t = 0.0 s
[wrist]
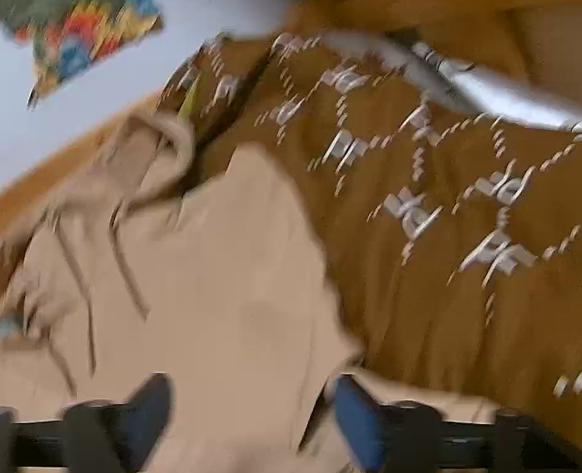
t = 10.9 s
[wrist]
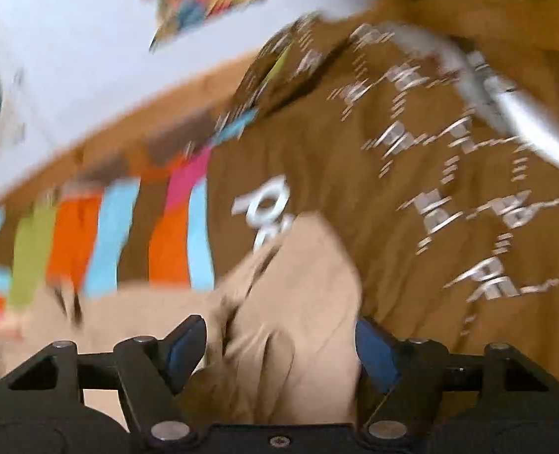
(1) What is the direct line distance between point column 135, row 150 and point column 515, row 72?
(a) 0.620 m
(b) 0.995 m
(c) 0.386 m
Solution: (a) 0.620 m
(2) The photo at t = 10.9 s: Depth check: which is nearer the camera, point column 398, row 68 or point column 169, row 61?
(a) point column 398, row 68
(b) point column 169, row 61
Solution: (a) point column 398, row 68
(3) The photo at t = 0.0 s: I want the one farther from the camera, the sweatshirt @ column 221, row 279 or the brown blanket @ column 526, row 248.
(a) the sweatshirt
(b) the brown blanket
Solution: (a) the sweatshirt
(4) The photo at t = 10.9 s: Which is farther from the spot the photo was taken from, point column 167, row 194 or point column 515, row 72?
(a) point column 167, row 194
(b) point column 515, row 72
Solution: (a) point column 167, row 194
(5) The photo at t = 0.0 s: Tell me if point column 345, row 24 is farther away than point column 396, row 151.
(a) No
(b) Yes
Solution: (b) Yes
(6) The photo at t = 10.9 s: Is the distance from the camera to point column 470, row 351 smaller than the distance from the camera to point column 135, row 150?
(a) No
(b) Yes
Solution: (b) Yes
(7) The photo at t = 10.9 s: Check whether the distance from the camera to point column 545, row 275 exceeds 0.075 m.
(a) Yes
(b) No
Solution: (a) Yes
